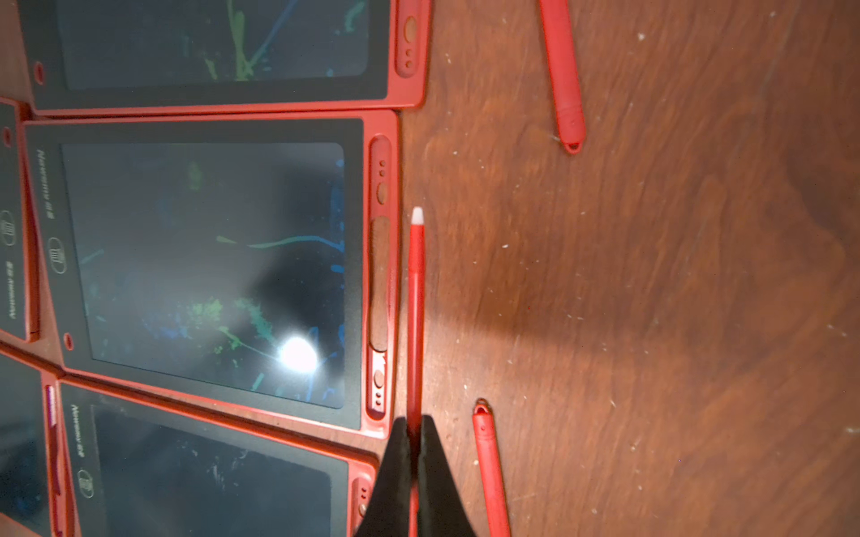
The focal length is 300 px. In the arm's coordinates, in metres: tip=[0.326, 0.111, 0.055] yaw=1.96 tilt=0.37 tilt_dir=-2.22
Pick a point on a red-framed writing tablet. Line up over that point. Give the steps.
Red-framed writing tablet: pixel (209, 260)
Where the gripper would land: (438, 369)
Gap right in the image: about -0.118 m
Gap up in the image: about 0.043 m
Image right, in the arm's axes = (cos(yaw), sin(yaw)) = (cos(1.96), sin(1.96)) = (-0.379, 0.925)
Image up, in the arm's axes = (-sin(yaw), cos(yaw)) = (-0.925, -0.379)
Move = gap right * image right + gap up * image up = -0.118 * (-0.379, 0.925) + 0.043 * (-0.925, -0.379) = (0.005, -0.125) m
Target = tip + move = (0.326, 0.111) + (0.005, -0.125) = (0.331, -0.014) m
Length of the move = sqrt(0.005^2 + (-0.125)^2) = 0.125 m
Already lined up (within 0.02 m)? 0.125 >= 0.02, so no
